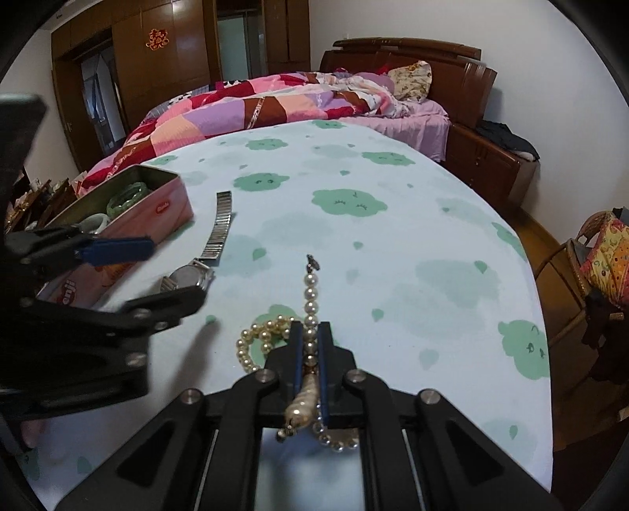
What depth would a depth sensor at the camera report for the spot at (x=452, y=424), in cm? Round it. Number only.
5
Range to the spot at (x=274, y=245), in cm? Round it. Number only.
19
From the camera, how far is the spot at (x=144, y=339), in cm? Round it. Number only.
8
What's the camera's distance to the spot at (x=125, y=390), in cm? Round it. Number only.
6
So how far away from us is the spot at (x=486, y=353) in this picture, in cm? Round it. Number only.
11
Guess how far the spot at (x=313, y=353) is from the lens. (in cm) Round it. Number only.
10
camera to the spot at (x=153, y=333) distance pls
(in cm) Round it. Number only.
9
